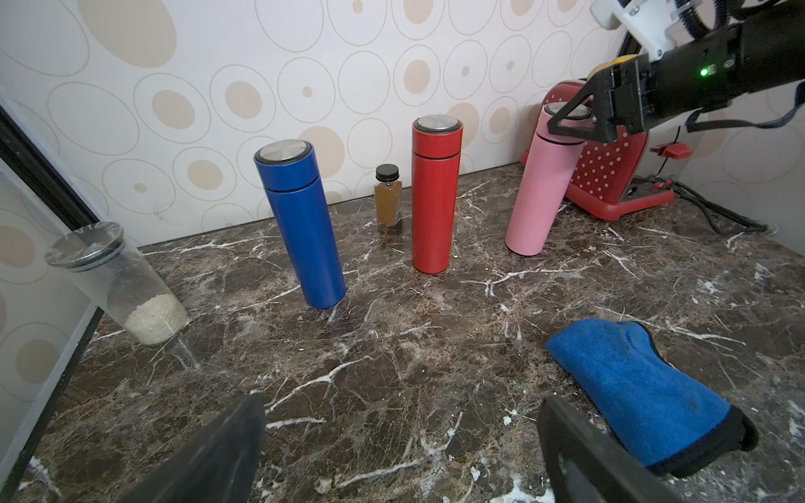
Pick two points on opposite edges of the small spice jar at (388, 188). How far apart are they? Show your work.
Real size: about 11.3 cm
Endpoints: (388, 164), (388, 225)
Size in pixels = 225 - 164 = 61 px
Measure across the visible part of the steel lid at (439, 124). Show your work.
Real size: about 5.6 cm
Endpoints: (415, 124), (461, 124)
Size in pixels = 461 - 415 = 46 px
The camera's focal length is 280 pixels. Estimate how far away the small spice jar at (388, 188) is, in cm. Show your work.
Distance from the camera = focal length * real size / size in pixels = 280 * 11.3 / 61 = 51.9 cm
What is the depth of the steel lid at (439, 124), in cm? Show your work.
Distance from the camera = focal length * real size / size in pixels = 280 * 5.6 / 46 = 34.1 cm
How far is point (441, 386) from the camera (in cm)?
34.3
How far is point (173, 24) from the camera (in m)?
0.421
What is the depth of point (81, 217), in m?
0.495
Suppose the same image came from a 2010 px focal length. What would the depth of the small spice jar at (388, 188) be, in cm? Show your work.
Distance from the camera = focal length * real size / size in pixels = 2010 * 11.3 / 61 = 372.3 cm
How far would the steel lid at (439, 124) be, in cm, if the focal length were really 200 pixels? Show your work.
Distance from the camera = focal length * real size / size in pixels = 200 * 5.6 / 46 = 24.3 cm
